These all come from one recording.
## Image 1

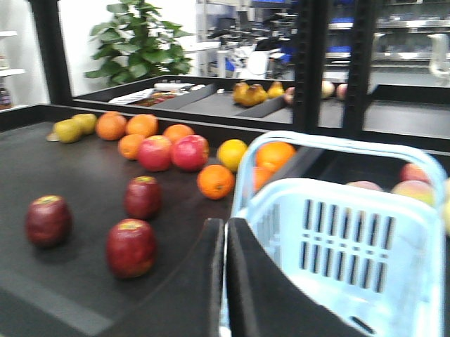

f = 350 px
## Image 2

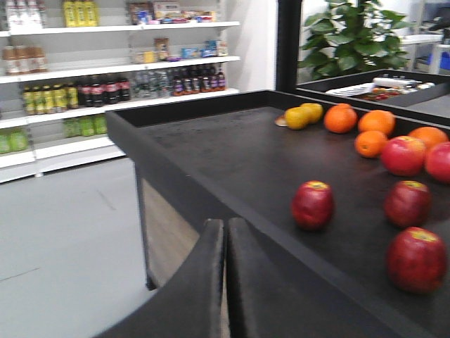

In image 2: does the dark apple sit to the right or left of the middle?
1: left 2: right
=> 2
